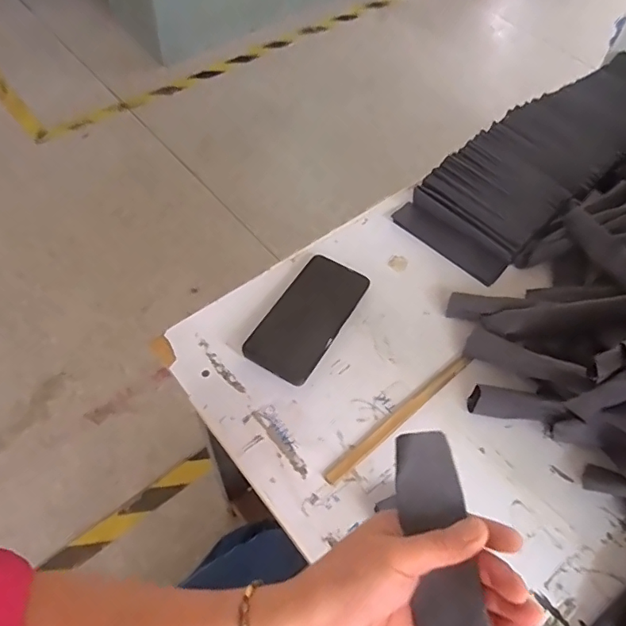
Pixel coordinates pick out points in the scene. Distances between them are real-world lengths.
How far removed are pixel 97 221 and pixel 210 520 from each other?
3.449 ft

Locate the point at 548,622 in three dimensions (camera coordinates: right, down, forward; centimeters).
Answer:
(20.3, 26.6, 44.7)

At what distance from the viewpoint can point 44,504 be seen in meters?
1.22

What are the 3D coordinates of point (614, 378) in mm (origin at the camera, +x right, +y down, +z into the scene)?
(270, 58, 468)

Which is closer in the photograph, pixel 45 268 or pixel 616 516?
pixel 616 516

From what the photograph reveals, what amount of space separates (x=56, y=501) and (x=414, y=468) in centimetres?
116.7

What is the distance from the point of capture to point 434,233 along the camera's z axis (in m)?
0.69

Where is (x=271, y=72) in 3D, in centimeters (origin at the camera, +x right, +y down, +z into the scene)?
(-16.6, -96.7, 209.5)

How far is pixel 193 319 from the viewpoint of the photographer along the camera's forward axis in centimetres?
59.0

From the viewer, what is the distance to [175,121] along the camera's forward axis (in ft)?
6.75

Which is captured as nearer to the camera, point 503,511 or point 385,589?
point 385,589

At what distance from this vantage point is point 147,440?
1.31 m

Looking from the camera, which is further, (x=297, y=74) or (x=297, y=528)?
(x=297, y=74)

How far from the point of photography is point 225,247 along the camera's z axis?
6.010 ft

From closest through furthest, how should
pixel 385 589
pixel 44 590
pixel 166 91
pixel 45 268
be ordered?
pixel 385 589 → pixel 44 590 → pixel 45 268 → pixel 166 91

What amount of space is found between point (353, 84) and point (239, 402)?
5.980 ft

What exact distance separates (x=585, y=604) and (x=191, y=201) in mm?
1604

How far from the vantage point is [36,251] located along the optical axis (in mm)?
1649

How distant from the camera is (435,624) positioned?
31.0 cm

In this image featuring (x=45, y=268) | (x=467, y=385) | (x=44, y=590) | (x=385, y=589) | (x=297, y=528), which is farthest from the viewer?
(x=45, y=268)

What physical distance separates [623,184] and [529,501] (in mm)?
454

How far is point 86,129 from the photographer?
1.86 m

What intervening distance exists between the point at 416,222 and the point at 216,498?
873 mm
